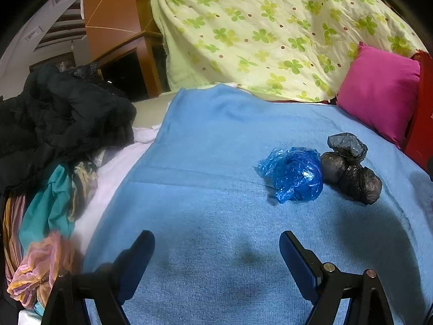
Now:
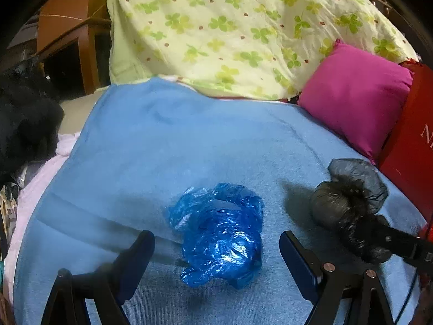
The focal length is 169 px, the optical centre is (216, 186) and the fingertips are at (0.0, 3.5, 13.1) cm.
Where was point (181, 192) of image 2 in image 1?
[266, 156]
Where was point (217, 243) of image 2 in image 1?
[299, 165]
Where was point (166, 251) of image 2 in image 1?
[259, 190]
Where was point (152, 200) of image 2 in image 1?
[244, 163]
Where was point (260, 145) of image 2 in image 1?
[311, 133]
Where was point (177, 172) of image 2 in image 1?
[257, 148]
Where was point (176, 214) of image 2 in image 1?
[267, 165]
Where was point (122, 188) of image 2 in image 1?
[218, 157]
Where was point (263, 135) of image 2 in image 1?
[313, 127]
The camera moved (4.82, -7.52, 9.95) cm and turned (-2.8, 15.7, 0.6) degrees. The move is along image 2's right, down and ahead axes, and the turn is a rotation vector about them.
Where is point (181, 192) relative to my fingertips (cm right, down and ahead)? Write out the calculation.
In image 1: (266, 156)
Lens distortion: small
Without the rotation = (266, 156) rotated by (2.8, -15.7, -0.6) degrees = (218, 149)
Disparity in y = 149 - 192 = -43 px
Pixels from centre = 149 - 186 = -37 px
Depth = (focal length * move down - pixels from centre * move ahead) / disparity = (169 * (-7.52) - (-37) * 9.95) / (-43) = (-1270.88 - (-368.15)) / (-43) = -902.73 / (-43) = 21.0 cm
Right of the camera = (x - centre x) * depth / focal length = (181 - 216) * 21.0 / 169 = -4.3 cm
Down from the camera = (y - centre y) * depth / focal length = (192 - 186) * 21.0 / 169 = 0.7 cm
Offset = (right, down, depth) - fingertips = (-4.3, 0.7, 21.0) - (0.0, 3.5, 13.1) = (-4.3, -2.8, 7.9) cm
If I closed now, would that point be between the fingertips? no
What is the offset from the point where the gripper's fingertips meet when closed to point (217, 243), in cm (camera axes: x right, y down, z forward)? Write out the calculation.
In image 1: (299, 165)
Lens distortion: small
Without the rotation = (299, 165) rotated by (2.8, -15.7, -0.6) degrees = (247, 158)
Disparity in y = 158 - 243 = -85 px
Pixels from centre = 158 - 186 = -28 px
Depth = (focal length * move down - pixels from centre * move ahead) / disparity = (169 * (-7.52) - (-28) * 9.95) / (-85) = (-1270.88 - (-278.6)) / (-85) = -992.28 / (-85) = 11.7 cm
Right of the camera: about 0.1 cm
Down from the camera: about 4.1 cm
Offset = (right, down, depth) - fingertips = (0.1, 4.1, 11.7) - (0.0, 3.5, 13.1) = (0.1, 0.6, -1.4) cm
If I closed now, would that point be between the fingertips? yes
